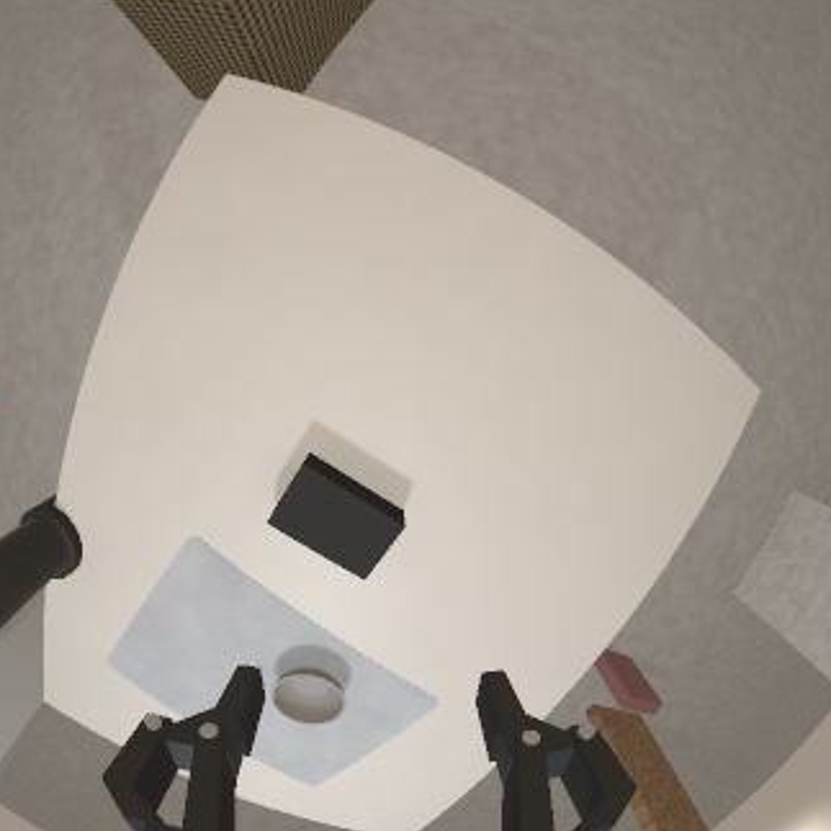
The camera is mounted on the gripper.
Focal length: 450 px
### What's the left/right, up/down, in/out move that gets the jaws onto the bowl near (310,695)? Answer in a sentence.
Your fingertips get to the bowl near (310,695) if you move the hand 0.082 m left, 0.311 m down and 0.285 m forward.

### sideways + vertical offset from gripper axis to the surface at (518,433)
Answer in a sentence.
For the TCP to aim directly at the surface at (518,433), the required in-plane correction is 0.131 m right and 0.004 m up.

### Moving forward 0.11 m along where it's aimed, does the hand stay short of the box near (338,518)?
Yep.

### How far does the surface at (616,492) sit from the gripper fingertips? Answer in a sentence.
The gap between the jaw tips and the surface at (616,492) is about 0.391 m.

### Is the fingertip distance to the surface at (204,454) shorter than 0.17 m?
Nope.

